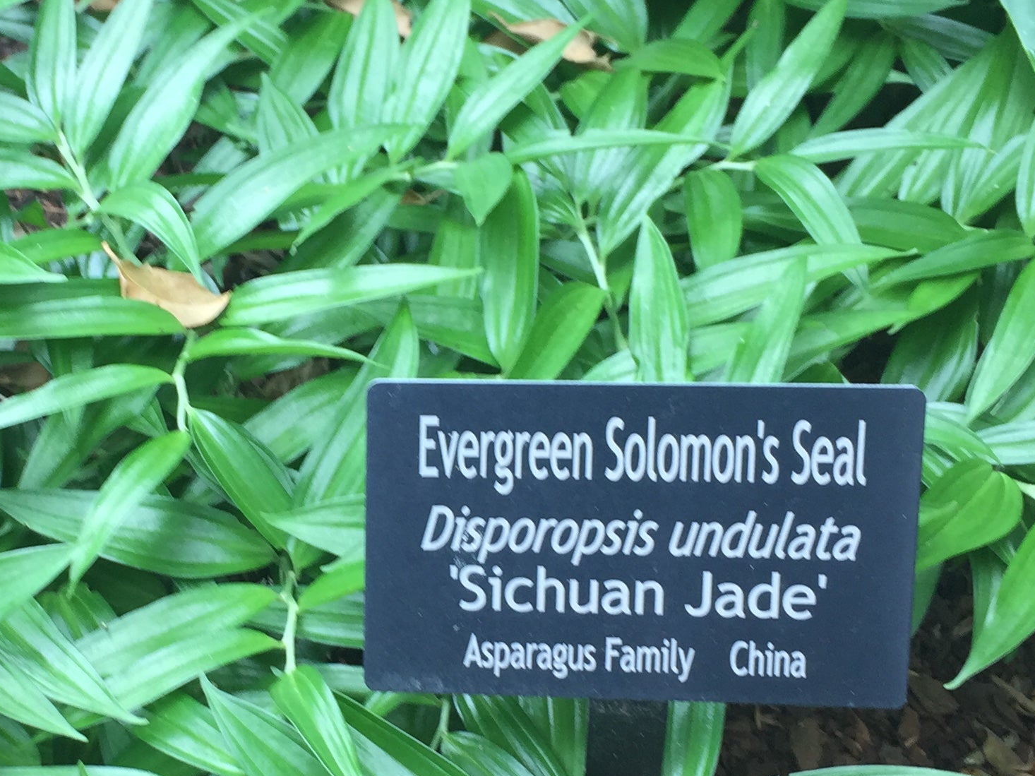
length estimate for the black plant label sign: 121mm
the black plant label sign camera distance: 423mm
